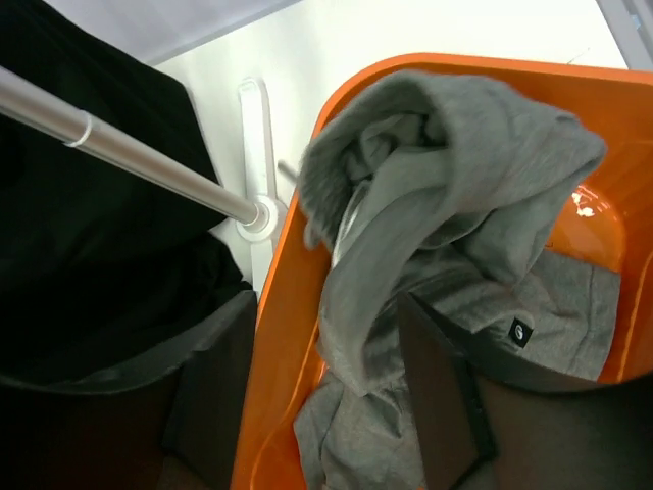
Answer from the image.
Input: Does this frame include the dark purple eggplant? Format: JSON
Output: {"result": false}
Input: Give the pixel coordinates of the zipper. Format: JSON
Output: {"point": null}
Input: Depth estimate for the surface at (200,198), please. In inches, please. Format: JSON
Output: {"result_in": 13.9}
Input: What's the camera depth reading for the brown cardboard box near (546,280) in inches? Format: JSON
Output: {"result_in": null}
